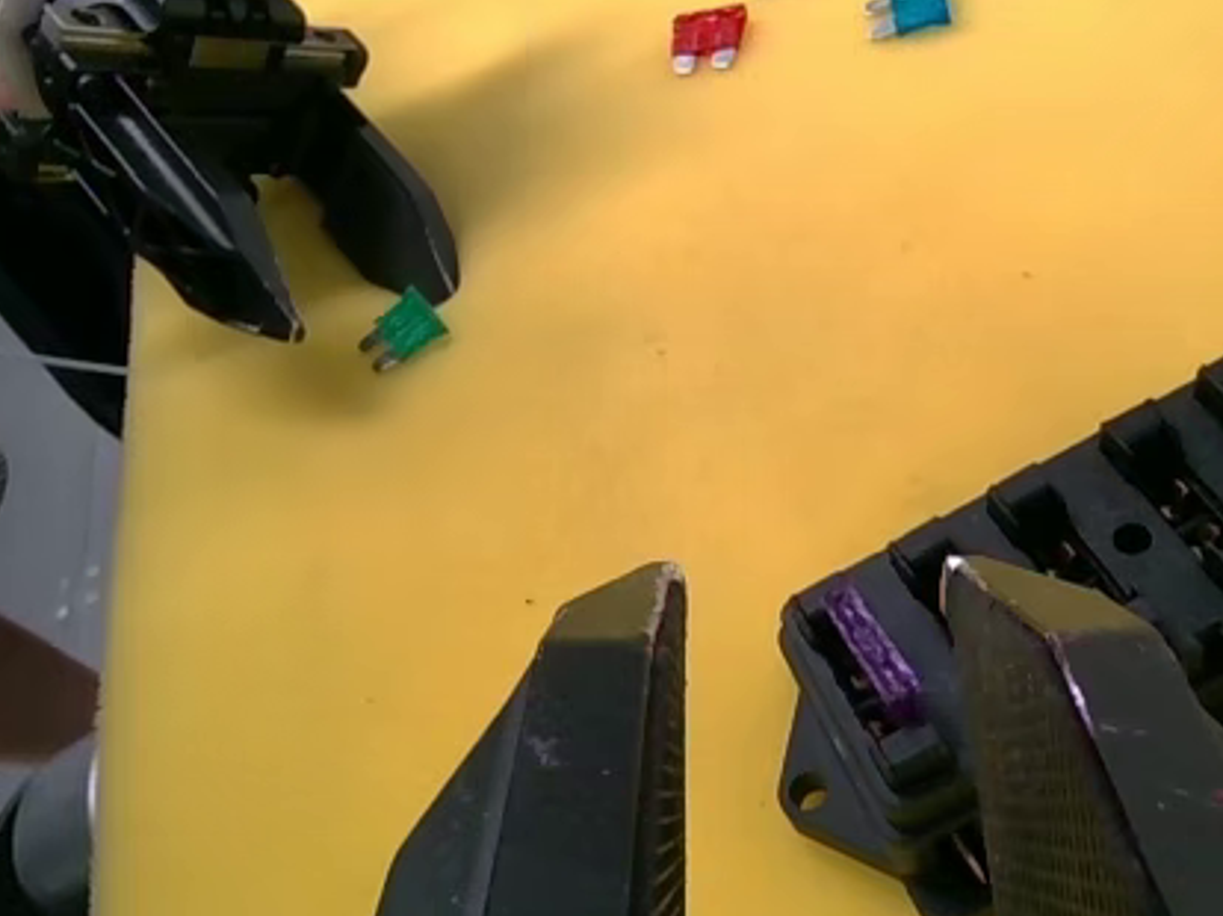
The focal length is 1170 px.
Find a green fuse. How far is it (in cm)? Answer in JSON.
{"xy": [409, 326], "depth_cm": 26.3}
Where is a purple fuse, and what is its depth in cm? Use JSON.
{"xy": [896, 684], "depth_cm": 14.5}
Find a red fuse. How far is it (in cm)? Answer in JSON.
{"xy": [704, 33], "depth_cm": 29.7}
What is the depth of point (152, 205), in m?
0.254
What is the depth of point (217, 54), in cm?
26.8
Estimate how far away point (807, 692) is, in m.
0.164
